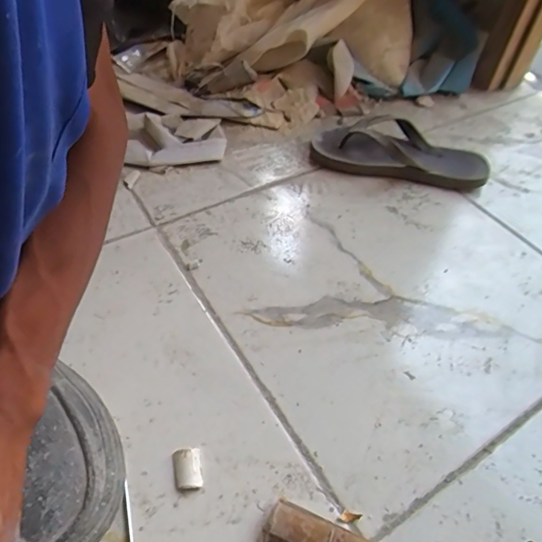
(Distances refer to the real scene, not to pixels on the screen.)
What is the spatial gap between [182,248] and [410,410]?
12.10 inches

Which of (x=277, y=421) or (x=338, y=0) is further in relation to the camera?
(x=338, y=0)

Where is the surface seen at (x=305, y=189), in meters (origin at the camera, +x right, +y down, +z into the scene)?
(0.048, -0.114, 0.606)

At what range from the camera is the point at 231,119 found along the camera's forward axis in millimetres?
685

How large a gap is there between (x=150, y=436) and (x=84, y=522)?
0.292 feet

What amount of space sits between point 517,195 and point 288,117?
1.177 ft

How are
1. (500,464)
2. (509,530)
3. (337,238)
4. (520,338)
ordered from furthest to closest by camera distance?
(337,238) → (520,338) → (500,464) → (509,530)

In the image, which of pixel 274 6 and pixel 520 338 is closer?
pixel 520 338

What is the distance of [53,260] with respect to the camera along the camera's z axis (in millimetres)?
305

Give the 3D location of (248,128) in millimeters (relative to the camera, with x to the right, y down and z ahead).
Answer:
(-35, -223, 681)

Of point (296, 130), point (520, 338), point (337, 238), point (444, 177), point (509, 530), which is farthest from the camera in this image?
point (296, 130)

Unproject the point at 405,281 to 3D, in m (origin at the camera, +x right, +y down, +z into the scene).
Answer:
(0.154, 0.012, 0.497)

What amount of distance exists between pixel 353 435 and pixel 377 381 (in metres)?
0.062

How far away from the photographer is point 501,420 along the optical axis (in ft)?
1.296

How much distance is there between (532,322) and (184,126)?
1.732 ft

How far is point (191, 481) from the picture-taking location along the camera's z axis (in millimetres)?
348

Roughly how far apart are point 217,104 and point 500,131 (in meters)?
0.465

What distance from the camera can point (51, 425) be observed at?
0.327 meters

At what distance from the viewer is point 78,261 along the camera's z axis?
315 mm

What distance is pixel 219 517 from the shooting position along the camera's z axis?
336mm

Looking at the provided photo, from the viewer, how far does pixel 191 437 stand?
1.221 feet

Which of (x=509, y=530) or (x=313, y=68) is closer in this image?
(x=509, y=530)

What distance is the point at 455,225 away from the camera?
0.559 m
